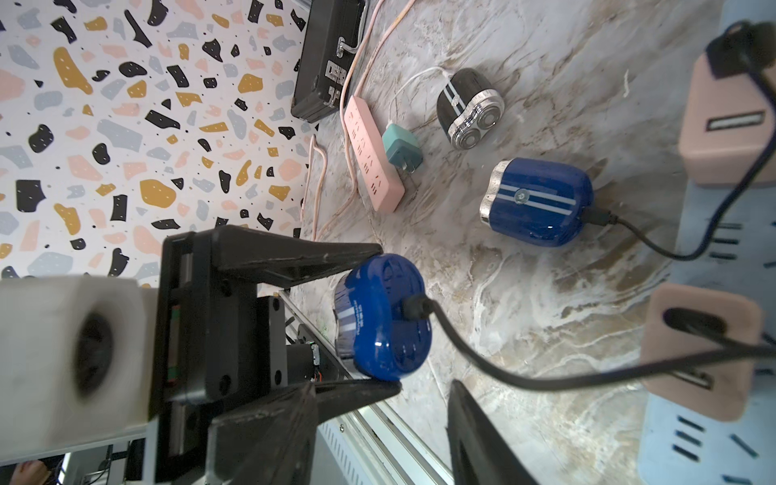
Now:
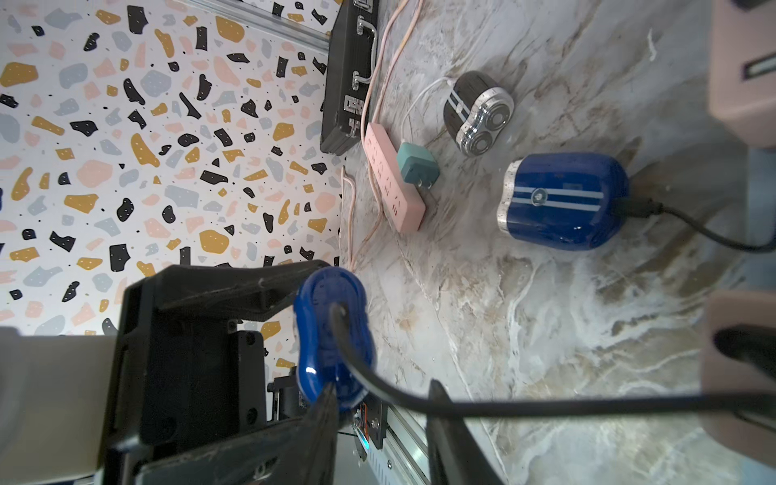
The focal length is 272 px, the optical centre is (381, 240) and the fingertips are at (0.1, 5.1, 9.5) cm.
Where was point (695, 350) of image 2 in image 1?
[622, 331]
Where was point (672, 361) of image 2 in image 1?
[604, 339]
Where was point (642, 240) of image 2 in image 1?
[595, 243]
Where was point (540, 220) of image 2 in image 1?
[519, 217]
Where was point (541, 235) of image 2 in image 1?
[516, 229]
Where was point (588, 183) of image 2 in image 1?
[563, 190]
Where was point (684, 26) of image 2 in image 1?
[652, 74]
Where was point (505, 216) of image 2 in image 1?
[488, 209]
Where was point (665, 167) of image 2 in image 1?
[620, 187]
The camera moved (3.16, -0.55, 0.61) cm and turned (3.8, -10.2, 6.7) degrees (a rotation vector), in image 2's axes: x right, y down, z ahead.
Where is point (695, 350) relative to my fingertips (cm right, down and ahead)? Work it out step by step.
Same point in image 1: (622, 331)
Lens distortion: small
Corrected for the turn = (622, 331) rotated by (-3.8, 10.2, -6.7) degrees = (748, 334)
Parallax in x = 748 - 695 = 53 px
Pixels from centre = 748 - 381 = 367 px
Depth = (focal length * move right - pixels from centre * move ahead) / parallax = (272 * 3.16 - 367 * 0.61) / 53 = (859.52 - 223.87) / 53 = 635.65 / 53 = 12.0 cm
Right of the camera ~ 13.9 cm
Down from the camera ~ 4.5 cm
From the fingertips = (right, down, depth) - fingertips = (13.9, 4.5, 12.0) - (0.1, 5.1, 9.5) = (13.8, -0.6, 2.5) cm
Between the fingers? no
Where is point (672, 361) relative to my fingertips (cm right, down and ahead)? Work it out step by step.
Same point in image 1: (604, 339)
Lens distortion: small
Corrected for the turn = (604, 339) rotated by (-3.8, 10.2, -6.7) degrees = (723, 346)
Parallax in x = 723 - 672 = 51 px
Pixels from centre = 723 - 381 = 342 px
Depth = (focal length * move right - pixels from centre * move ahead) / parallax = (272 * 3.16 - 342 * 0.61) / 51 = (859.52 - 208.62) / 51 = 650.9 / 51 = 12.8 cm
Right of the camera ~ 13.7 cm
Down from the camera ~ 5.3 cm
From the fingertips = (right, down, depth) - fingertips = (13.7, 5.3, 12.8) - (0.1, 5.1, 9.5) = (13.6, 0.2, 3.3) cm
Between the fingers? no
